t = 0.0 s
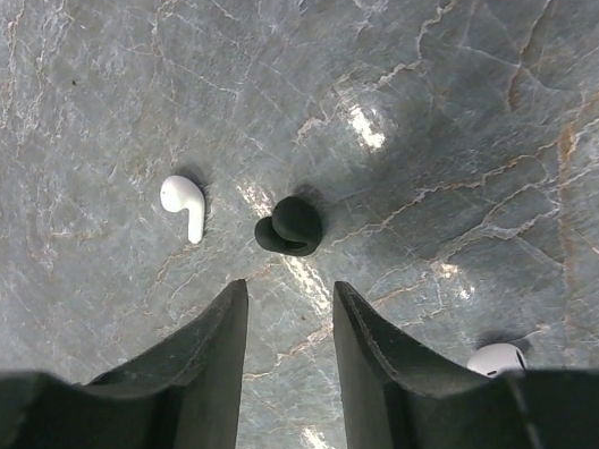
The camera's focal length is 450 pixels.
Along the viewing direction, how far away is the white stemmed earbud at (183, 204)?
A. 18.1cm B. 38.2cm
A
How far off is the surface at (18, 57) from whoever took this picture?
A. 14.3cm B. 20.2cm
B
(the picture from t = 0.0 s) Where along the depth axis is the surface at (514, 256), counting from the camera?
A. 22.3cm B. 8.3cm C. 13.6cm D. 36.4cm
C
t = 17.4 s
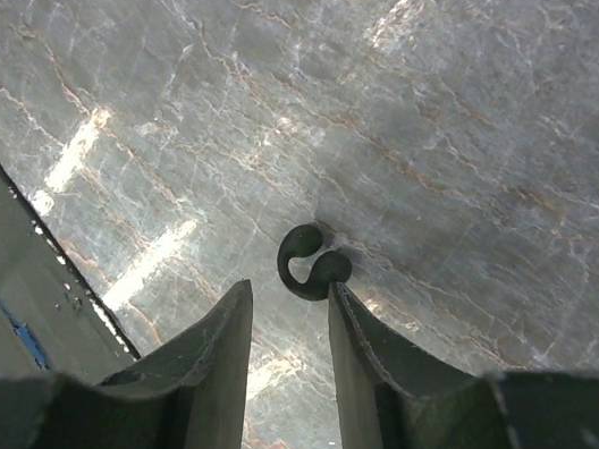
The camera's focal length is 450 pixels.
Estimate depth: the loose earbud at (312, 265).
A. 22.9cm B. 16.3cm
B
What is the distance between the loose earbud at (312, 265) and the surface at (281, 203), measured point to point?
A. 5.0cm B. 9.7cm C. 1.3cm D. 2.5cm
D
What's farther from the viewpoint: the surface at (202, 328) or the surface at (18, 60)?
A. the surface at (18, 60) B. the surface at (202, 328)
A
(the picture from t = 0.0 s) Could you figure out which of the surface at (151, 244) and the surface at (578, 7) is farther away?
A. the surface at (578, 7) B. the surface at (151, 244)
B
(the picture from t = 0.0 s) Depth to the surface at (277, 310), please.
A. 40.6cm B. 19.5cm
B
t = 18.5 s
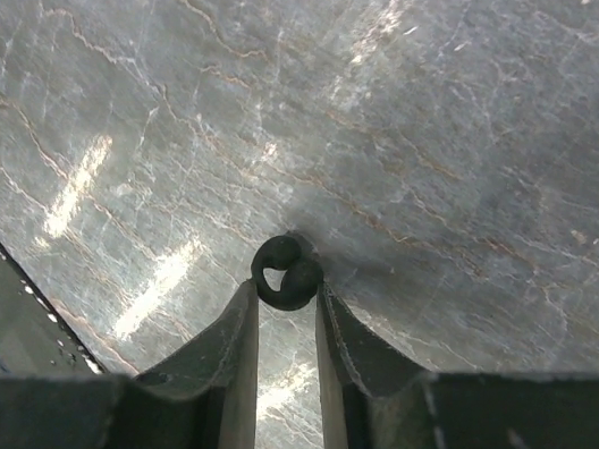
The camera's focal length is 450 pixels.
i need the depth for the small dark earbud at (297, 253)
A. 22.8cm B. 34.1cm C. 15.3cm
C
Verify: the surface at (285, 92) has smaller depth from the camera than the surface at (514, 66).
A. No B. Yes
A
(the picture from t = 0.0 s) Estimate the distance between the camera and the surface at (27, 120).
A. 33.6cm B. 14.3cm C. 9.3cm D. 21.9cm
D
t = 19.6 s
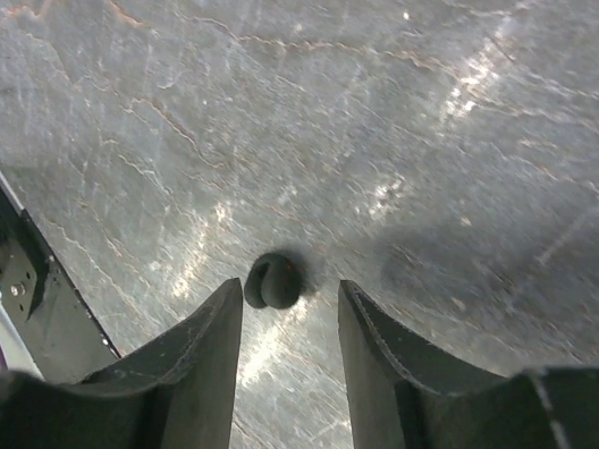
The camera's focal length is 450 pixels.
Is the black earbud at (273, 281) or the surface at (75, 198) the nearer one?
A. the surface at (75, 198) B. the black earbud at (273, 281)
B
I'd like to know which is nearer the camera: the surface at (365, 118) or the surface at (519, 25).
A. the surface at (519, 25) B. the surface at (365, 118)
A
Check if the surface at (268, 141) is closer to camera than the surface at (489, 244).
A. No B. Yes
A
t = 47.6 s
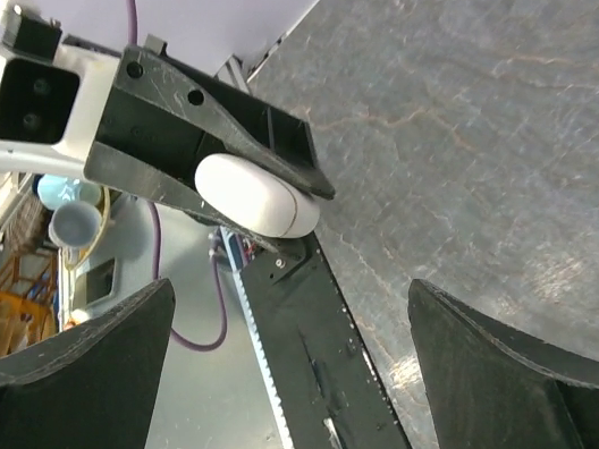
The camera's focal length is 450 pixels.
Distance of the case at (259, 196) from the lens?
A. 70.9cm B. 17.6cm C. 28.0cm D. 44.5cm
B
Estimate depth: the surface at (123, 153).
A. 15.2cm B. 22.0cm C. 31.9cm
B
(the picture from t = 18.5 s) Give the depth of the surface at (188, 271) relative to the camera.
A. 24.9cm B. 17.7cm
B
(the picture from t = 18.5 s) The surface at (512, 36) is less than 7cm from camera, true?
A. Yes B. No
B
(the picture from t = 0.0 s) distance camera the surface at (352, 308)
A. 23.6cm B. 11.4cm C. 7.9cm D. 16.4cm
B
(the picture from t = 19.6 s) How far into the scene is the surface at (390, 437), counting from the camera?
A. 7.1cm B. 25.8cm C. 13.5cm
A
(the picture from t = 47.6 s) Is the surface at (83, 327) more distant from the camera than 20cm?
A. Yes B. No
B
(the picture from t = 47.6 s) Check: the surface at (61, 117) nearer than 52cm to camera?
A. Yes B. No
A
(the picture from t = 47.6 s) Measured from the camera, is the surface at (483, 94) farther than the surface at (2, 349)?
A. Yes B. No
B
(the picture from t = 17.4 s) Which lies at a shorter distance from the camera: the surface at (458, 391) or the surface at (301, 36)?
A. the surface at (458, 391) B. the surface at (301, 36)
A
